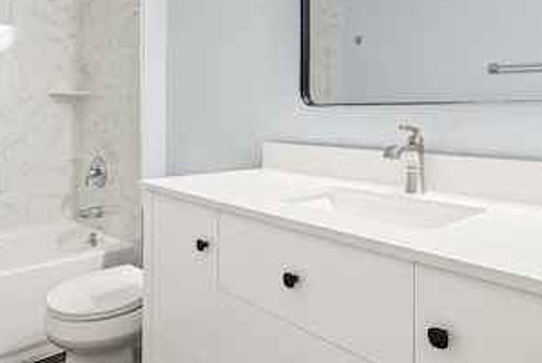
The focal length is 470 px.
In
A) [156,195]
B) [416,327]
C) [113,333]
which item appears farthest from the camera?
[113,333]

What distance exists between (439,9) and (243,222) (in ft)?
2.68

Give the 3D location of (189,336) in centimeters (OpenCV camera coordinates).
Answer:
(-23, 41, 134)

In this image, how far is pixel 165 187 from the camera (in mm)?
1357

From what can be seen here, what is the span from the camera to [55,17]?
8.90 ft

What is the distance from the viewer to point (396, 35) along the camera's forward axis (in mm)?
1441

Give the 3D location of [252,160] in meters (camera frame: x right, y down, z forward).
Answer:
(-0.08, -0.09, 1.90)

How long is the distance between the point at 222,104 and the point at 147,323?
37.4 inches

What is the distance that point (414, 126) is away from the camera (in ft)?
4.56

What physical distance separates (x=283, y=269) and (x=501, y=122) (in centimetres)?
67

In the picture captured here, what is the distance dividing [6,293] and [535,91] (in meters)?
2.10

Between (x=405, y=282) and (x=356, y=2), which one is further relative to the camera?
(x=356, y=2)

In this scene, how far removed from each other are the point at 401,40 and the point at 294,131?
0.50m

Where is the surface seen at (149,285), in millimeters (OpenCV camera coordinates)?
(-381, 311, 1478)

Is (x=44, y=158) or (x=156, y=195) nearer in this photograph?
(x=156, y=195)

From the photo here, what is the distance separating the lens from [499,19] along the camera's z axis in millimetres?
1221

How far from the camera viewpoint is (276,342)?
1.09 m

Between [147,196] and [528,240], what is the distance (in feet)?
3.28

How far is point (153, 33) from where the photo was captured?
2284mm

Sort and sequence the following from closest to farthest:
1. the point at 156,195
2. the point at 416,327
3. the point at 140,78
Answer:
the point at 416,327, the point at 156,195, the point at 140,78

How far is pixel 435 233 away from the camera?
0.90 meters

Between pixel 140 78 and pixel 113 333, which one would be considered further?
pixel 140 78

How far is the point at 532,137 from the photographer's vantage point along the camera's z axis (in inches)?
46.8
